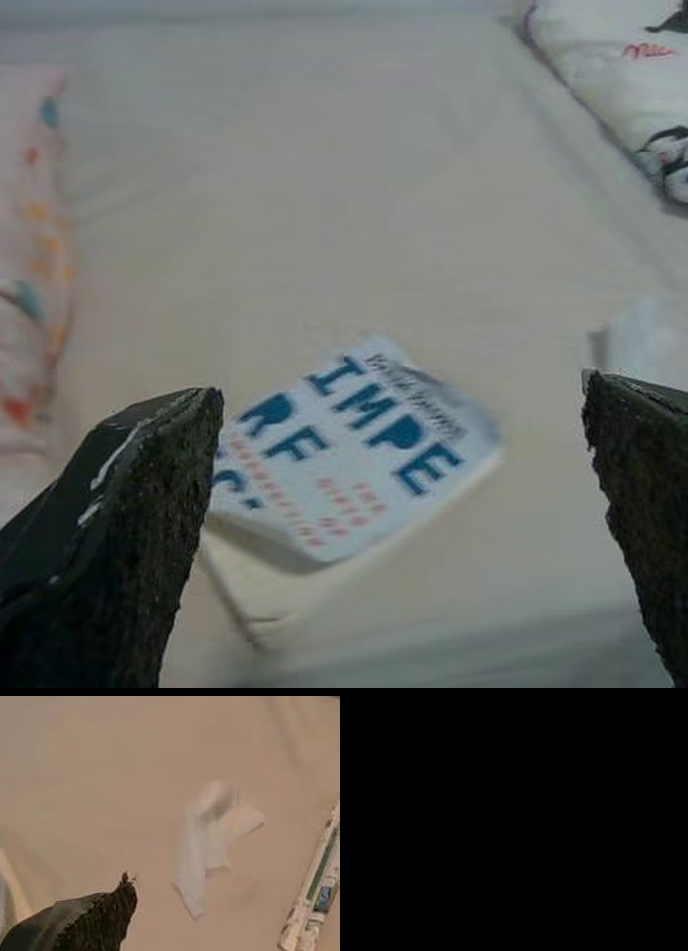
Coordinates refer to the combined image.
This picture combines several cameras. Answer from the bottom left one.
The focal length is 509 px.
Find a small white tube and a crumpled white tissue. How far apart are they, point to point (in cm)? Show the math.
Small white tube: pixel (321, 873), depth: about 39.6 cm
Crumpled white tissue: pixel (213, 834), depth: about 43.2 cm
Offset in the image plane: about 9.2 cm
Depth offset = 43.2 - 39.6 = 3.6 cm
Distance = sqrt(offset in the image plane^2 + depth offset^2) = sqrt(9.2^2 + 3.6^2) = 9.9 cm
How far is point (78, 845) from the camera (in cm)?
44.8
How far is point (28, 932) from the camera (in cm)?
7.9
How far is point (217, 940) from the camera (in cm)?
38.7
